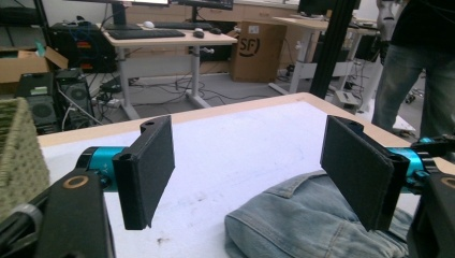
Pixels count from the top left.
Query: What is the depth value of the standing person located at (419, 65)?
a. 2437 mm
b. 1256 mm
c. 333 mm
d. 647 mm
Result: b. 1256 mm
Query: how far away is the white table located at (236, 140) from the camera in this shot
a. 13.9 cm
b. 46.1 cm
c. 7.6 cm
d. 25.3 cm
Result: b. 46.1 cm
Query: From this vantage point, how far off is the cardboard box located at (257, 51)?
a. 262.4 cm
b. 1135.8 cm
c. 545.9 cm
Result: a. 262.4 cm
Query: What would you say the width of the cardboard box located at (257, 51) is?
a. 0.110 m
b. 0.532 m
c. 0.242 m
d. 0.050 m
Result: b. 0.532 m
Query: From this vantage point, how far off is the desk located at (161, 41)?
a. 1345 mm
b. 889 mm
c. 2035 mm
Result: a. 1345 mm
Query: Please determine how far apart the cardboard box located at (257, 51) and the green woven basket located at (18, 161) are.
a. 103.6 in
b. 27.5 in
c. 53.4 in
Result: a. 103.6 in
